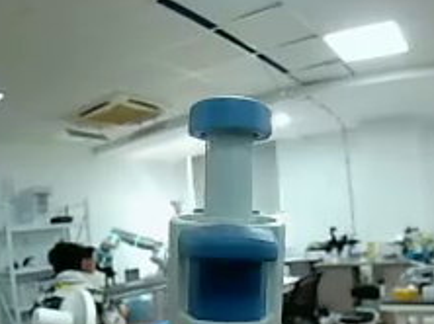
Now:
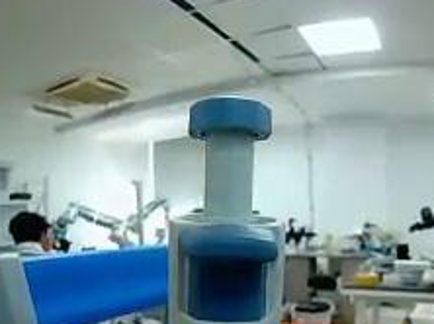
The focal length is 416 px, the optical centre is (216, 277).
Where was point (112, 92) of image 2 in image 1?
[144, 112]
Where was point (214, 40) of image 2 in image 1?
[240, 54]
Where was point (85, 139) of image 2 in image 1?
[122, 159]
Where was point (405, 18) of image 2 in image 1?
[428, 18]
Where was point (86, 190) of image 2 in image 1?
[128, 209]
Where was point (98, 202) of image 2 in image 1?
[139, 224]
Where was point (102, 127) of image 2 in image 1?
[138, 146]
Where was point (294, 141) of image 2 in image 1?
[330, 148]
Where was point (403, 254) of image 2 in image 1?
out of view
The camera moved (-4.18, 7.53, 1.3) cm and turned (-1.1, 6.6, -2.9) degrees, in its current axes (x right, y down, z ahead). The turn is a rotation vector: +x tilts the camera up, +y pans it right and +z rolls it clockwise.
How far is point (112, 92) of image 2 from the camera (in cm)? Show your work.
Same point in image 1: (144, 112)
Lens distortion: too large to triangulate
Depth by eye ≈ 409.9 cm
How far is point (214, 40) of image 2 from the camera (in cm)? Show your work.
Same point in image 1: (240, 54)
Lens distortion: too large to triangulate
Depth by eye ≈ 302.7 cm
